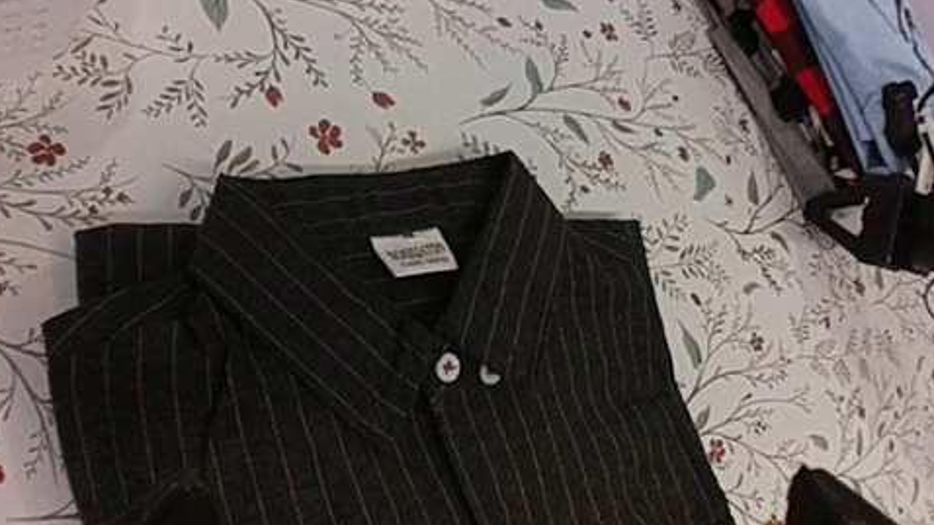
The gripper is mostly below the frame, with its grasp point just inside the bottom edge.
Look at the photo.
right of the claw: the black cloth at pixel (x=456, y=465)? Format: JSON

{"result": false}

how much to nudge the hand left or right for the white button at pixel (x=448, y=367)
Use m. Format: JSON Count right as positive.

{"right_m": -0.021}

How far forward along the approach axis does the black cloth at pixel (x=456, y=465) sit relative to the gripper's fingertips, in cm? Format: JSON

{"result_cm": 10.4}

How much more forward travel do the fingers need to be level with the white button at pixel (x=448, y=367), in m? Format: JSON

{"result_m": 0.131}

